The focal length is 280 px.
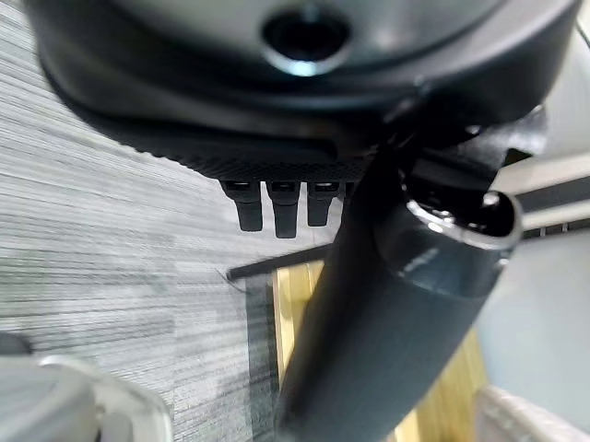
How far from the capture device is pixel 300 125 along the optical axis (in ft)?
0.18

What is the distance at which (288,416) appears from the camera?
0.08m

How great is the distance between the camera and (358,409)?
0.06 meters

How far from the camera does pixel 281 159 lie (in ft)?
0.23

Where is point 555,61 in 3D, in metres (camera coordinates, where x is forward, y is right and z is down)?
(0.045, 0.041, -0.028)

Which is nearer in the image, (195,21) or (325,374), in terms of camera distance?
(195,21)

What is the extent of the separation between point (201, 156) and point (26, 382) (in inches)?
4.91

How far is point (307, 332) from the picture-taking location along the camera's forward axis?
0.218ft

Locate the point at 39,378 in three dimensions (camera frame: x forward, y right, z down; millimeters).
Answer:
(117, -115, 62)

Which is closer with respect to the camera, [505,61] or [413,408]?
[505,61]

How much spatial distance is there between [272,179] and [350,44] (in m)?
0.05

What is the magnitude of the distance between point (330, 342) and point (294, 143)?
4.4 cm

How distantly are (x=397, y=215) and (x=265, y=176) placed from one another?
0.160 feet

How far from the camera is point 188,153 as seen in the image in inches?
2.59

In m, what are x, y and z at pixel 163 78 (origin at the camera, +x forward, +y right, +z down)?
(0.047, -0.025, -0.026)

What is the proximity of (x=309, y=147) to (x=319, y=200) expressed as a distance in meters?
0.08

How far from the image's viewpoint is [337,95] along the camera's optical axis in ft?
0.16

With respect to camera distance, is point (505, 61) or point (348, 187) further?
point (348, 187)

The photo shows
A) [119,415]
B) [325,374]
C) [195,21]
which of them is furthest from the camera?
[119,415]

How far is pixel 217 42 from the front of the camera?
43 millimetres

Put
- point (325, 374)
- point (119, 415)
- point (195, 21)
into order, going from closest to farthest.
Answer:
point (195, 21) < point (325, 374) < point (119, 415)

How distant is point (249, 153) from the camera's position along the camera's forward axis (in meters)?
0.07

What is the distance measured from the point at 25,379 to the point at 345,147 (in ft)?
0.51
